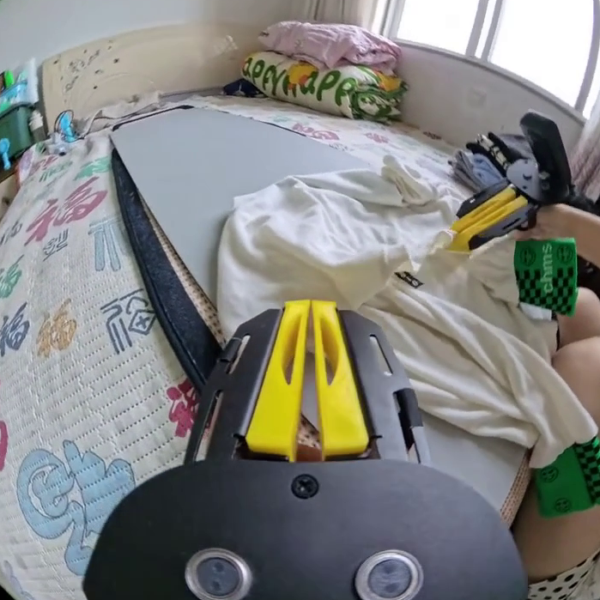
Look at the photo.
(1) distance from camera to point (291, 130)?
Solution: about 103.2cm
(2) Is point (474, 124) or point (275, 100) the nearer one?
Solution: point (474, 124)
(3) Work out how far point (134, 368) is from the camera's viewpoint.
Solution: about 29.8cm
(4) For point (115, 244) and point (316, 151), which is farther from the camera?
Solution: point (316, 151)
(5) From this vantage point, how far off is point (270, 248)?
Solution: about 39.0cm
